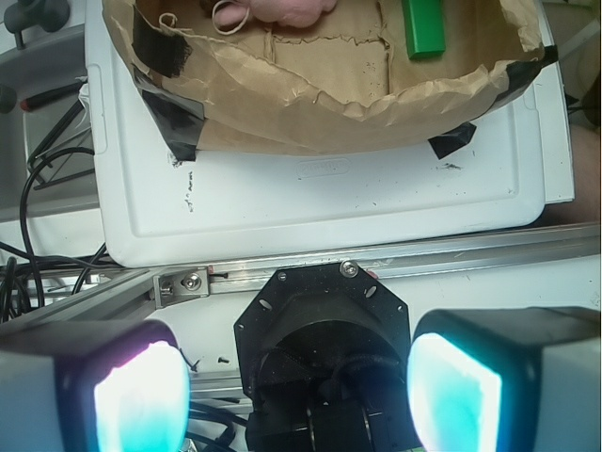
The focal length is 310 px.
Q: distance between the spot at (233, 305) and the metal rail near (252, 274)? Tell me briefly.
Roughly 38 mm in a straight line.
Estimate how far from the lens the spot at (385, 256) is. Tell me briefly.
The spot at (385, 256) sits about 283 mm away.
